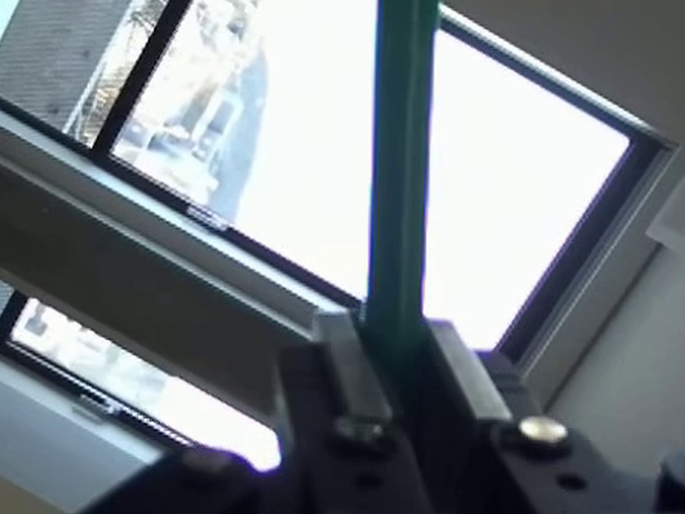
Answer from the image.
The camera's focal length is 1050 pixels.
Is pixel [493, 330] less than 2 m out from the lens? Yes or no?
=> No.
Tell me the distance between the camera and pixel [611, 159]. (Unit: metres)
=> 3.70
how far away is pixel [50, 434] from the camera in this shot
(Unit: metres)
=> 3.39
In this picture, how far from the camera is pixel [521, 311]? (Unit: metres)
=> 3.78
What depth does the camera see pixel [277, 128] at? (Unit: metres)
=> 3.64
Judging from the image, how far is pixel [50, 434] from pixel [359, 53]? (Unit: metres)
=> 1.65
